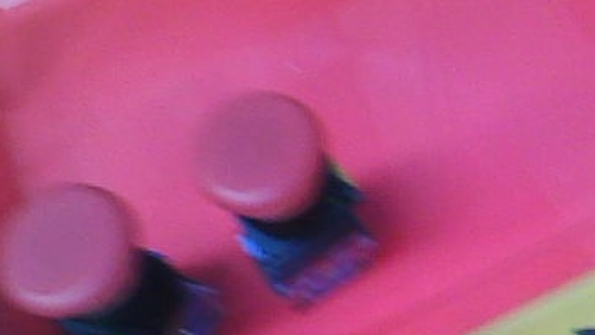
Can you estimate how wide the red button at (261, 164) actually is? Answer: Somewhere near 3.6 centimetres.
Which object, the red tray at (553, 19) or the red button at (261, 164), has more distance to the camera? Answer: I'd go with the red tray.
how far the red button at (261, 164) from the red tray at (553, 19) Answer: ~16.3 centimetres
